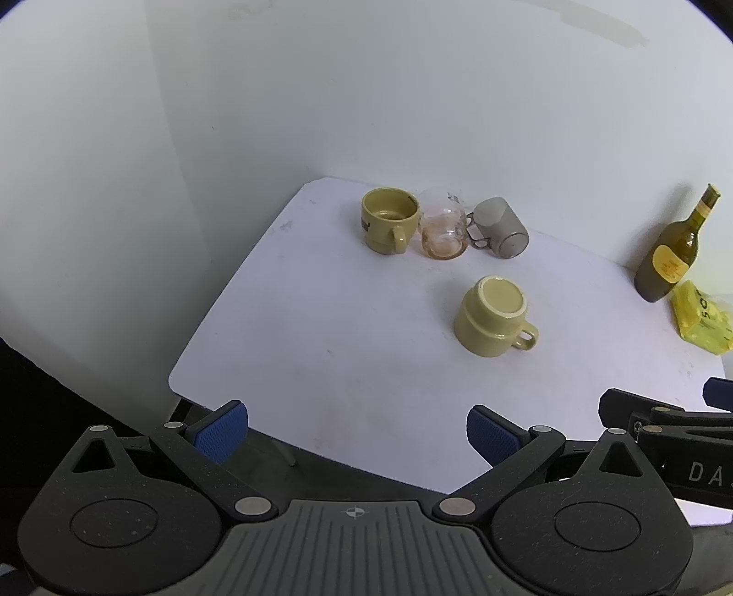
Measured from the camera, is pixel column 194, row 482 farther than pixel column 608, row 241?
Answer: No
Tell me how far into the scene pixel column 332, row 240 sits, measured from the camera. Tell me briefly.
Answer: Looks like 54.4 centimetres.
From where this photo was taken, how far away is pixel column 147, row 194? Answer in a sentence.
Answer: Pixel column 147, row 194 sits about 66.9 centimetres away.
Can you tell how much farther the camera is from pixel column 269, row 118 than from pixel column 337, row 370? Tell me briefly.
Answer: About 15.1 centimetres further away.
